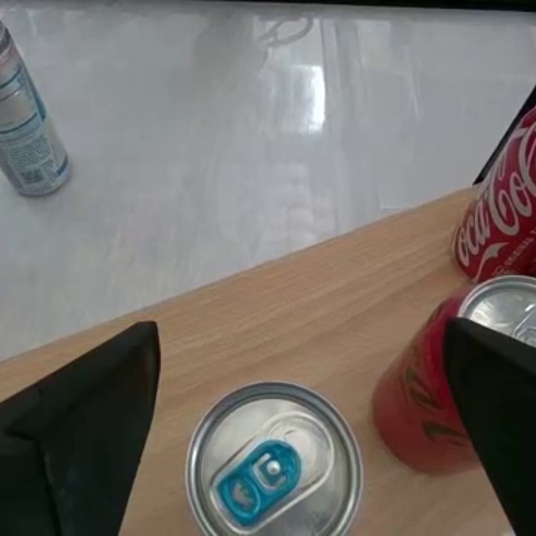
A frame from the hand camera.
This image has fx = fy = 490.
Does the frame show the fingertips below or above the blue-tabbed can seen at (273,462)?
above
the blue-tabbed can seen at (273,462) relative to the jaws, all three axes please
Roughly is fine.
left: 0.01m; down: 0.05m; forward: 0.02m
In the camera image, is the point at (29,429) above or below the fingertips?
below
